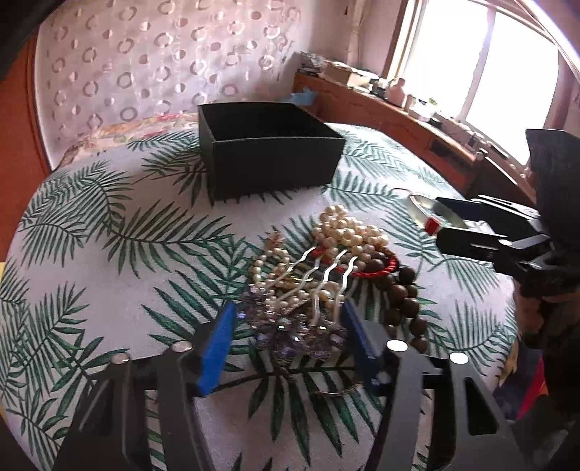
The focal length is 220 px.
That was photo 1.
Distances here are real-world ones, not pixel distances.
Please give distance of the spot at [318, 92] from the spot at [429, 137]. approximately 110 centimeters
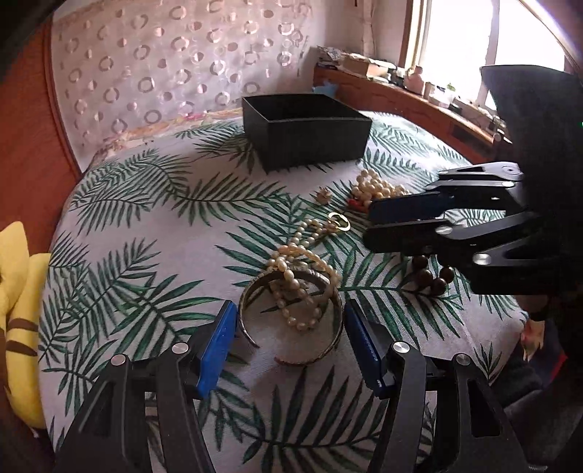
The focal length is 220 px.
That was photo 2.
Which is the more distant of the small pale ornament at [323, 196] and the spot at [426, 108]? the spot at [426, 108]
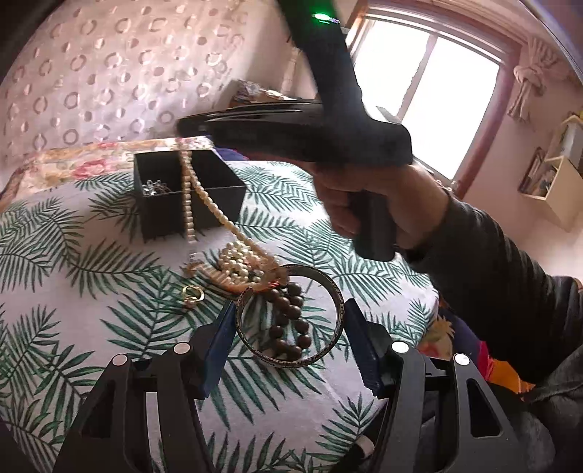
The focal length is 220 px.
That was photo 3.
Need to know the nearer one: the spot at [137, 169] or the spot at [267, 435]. the spot at [267, 435]
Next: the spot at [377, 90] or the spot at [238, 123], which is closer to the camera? the spot at [238, 123]
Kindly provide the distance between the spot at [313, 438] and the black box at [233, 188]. approximately 26 centimeters
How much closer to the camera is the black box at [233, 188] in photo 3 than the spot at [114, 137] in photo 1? 54 centimeters
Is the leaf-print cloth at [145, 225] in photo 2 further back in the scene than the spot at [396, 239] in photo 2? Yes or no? yes
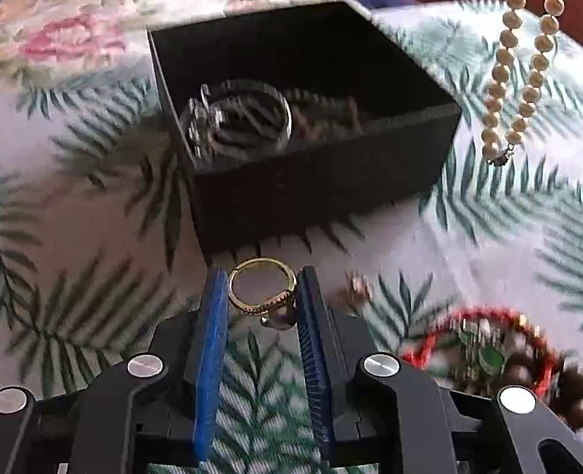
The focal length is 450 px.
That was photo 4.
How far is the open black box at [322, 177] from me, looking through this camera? approximately 19 centimeters
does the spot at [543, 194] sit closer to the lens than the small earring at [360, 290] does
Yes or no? no
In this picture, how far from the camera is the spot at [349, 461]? approximately 7 centimeters
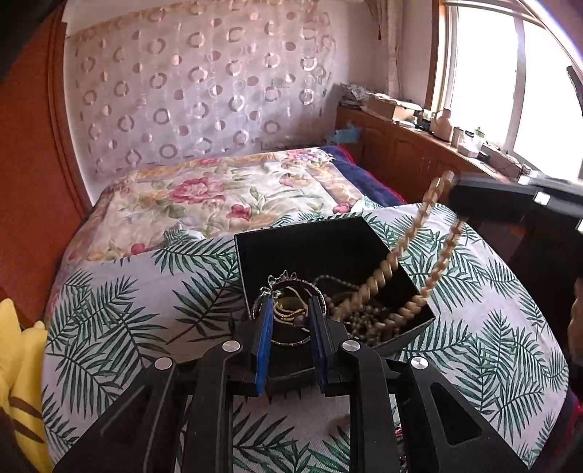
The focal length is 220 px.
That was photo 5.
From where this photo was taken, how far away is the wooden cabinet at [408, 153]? approximately 129 centimeters
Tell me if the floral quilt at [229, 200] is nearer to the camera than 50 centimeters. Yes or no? no
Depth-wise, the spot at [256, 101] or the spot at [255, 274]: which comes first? the spot at [255, 274]
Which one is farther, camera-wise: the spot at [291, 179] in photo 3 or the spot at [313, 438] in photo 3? the spot at [291, 179] in photo 3
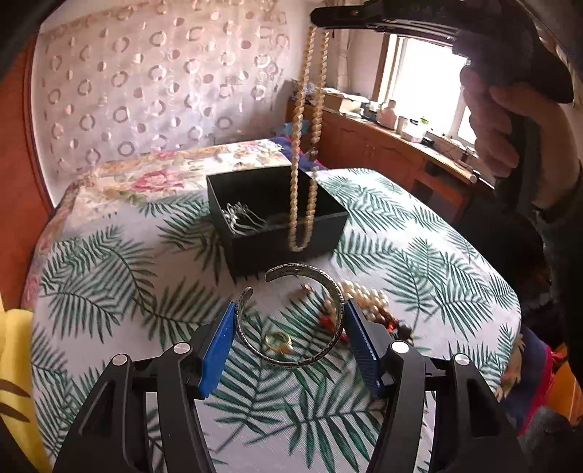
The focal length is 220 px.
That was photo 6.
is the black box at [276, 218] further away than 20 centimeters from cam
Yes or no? yes
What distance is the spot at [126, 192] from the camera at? approximately 79 centimeters
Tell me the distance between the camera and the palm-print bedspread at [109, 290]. approximately 18 centimeters
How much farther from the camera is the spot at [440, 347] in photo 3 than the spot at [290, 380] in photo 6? 35 centimeters
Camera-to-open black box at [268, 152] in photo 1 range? approximately 17 centimeters
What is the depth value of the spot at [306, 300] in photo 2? approximately 14 centimeters
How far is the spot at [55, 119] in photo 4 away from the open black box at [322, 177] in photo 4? approximately 19 centimeters
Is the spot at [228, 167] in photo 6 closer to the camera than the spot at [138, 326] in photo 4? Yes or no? no
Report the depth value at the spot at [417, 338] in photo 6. approximately 19 centimeters
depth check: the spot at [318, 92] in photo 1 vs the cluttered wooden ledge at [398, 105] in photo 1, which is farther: the spot at [318, 92] in photo 1
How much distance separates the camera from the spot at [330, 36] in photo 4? approximately 27 centimeters
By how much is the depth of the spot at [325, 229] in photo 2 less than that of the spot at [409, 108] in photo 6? 126 centimeters
